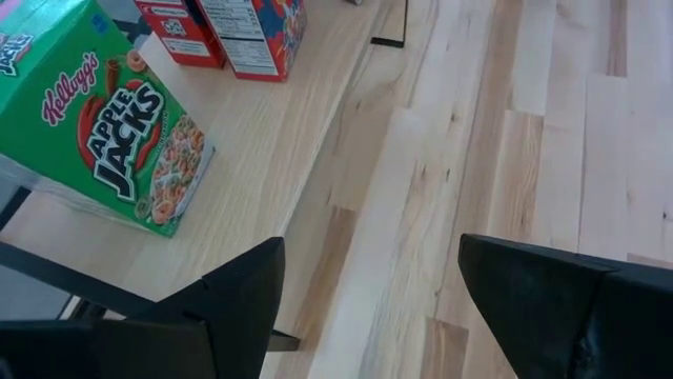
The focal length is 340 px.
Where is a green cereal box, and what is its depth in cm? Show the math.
Location: (99, 133)
Opposite edges: (58, 183), (128, 43)
Apparent size = √((128 − 58)² + (183 − 43)²) = 157 px
Real size ≈ 7.1 cm
Distance from the camera = focal length × real size / apparent size = 340 × 7.1 / 157 = 15.4 cm
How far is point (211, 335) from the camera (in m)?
0.059
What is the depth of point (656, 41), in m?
0.431
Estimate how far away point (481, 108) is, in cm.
41.4
